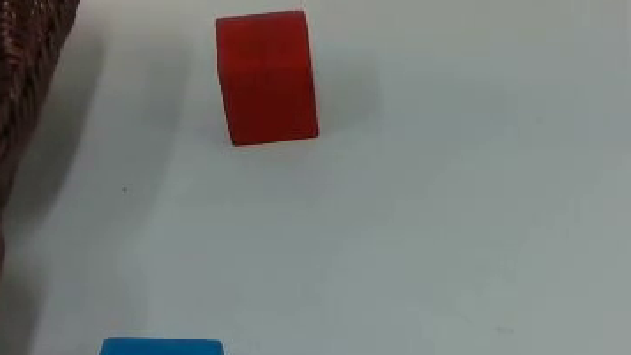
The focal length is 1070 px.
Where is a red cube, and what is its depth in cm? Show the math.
Location: (264, 48)
Edge pixels: (259, 14), (273, 140)
Apparent size = √((273 - 259)² + (140 - 14)²) = 127 px
Real size ≈ 6.6 cm
Distance from the camera = focal length × real size / apparent size = 1070 × 6.6 / 127 = 55.6 cm
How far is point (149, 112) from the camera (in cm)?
60.6
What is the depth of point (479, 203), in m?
0.548
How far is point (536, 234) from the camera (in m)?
0.533
